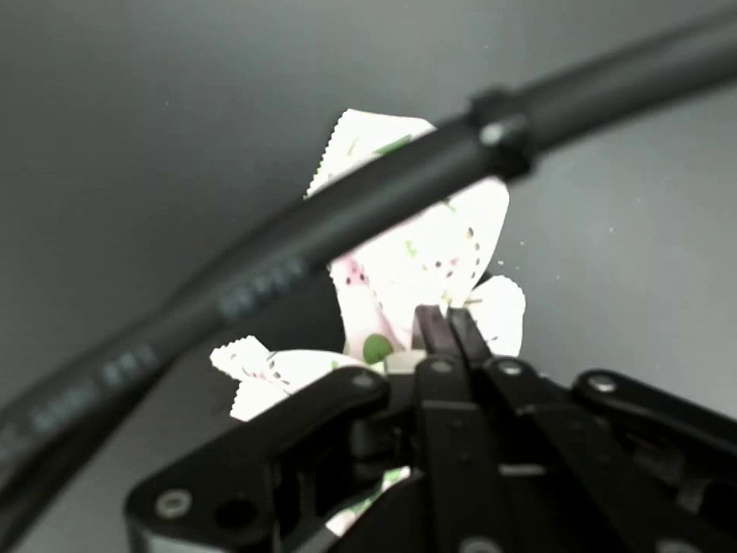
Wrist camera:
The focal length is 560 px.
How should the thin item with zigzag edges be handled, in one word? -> Gently
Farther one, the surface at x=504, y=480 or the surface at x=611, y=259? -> surface at x=611, y=259
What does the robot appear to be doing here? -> Gripping a patterned white item
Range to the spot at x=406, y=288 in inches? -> 7.1
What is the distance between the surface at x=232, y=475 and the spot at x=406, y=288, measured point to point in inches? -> 3.9
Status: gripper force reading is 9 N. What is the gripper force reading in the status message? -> The gripper force reading is 9 N.
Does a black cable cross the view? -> Yes, it does
